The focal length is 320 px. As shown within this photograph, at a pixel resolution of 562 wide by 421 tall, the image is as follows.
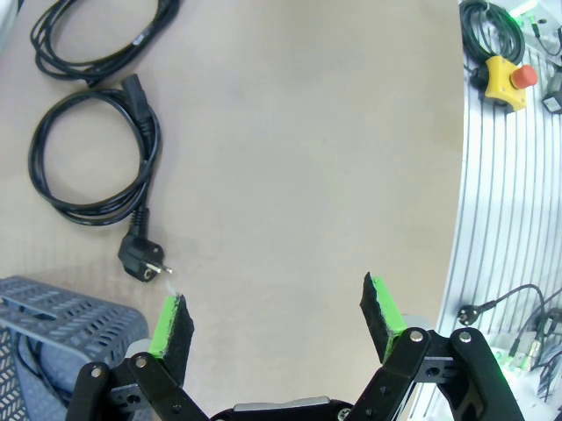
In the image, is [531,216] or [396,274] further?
[531,216]

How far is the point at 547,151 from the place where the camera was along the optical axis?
1.537 feet

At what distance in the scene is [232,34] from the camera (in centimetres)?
28.7

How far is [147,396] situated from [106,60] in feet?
1.026

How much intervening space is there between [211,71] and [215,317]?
24.3 cm

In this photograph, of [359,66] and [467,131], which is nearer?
[359,66]

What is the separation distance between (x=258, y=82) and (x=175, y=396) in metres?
0.281

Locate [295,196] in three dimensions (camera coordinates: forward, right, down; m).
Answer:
(0.297, 0.013, -0.018)

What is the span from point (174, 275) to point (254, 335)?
9.8 centimetres

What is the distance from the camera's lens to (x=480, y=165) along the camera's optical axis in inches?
18.15

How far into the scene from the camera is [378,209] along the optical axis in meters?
0.303

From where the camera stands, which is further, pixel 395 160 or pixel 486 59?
pixel 486 59

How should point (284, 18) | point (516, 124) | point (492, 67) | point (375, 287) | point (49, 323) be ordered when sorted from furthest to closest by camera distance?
point (516, 124) → point (492, 67) → point (284, 18) → point (49, 323) → point (375, 287)

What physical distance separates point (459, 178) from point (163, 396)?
1.106ft

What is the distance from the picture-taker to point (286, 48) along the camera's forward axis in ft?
0.955

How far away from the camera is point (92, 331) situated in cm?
21.0

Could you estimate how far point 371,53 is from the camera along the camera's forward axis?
29.7 cm

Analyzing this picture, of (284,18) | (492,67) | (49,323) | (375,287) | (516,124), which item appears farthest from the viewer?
(516,124)

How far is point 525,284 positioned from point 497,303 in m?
0.118

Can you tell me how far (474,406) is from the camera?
0.065m

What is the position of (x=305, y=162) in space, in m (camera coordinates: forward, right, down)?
(0.297, 0.022, -0.050)

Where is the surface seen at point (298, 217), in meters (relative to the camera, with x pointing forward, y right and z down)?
(0.298, 0.015, 0.002)

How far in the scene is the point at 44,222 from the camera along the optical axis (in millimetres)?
282
